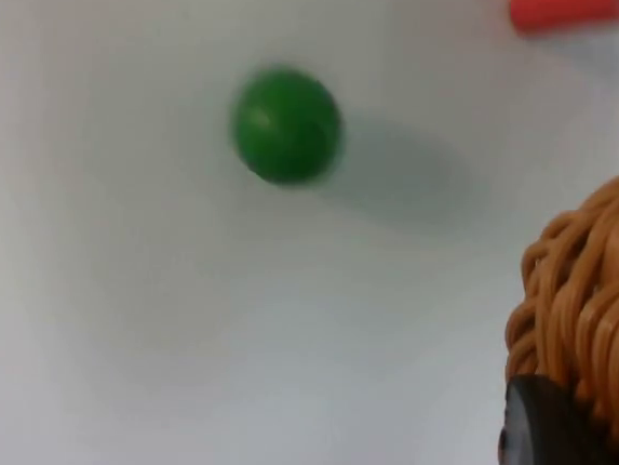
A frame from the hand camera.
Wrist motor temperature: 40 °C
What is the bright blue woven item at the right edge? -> It's orange-brown, not blue
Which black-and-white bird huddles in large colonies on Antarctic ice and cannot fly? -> The emperor penguin
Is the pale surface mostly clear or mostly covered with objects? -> Mostly clear
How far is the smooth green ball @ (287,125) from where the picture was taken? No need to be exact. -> 10 in
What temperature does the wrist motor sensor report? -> The wrist motor temperature is 40 °C.
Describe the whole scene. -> A round green object sits on a pale, mostly bare surface and casts a soft shadow. Part of a red object shows at the top right. An orange-brown woven or wrapped item, with something dark below it, fills the lower right edge.
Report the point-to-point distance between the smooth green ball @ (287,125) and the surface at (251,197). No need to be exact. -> 2 in
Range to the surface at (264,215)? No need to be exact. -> 11 in
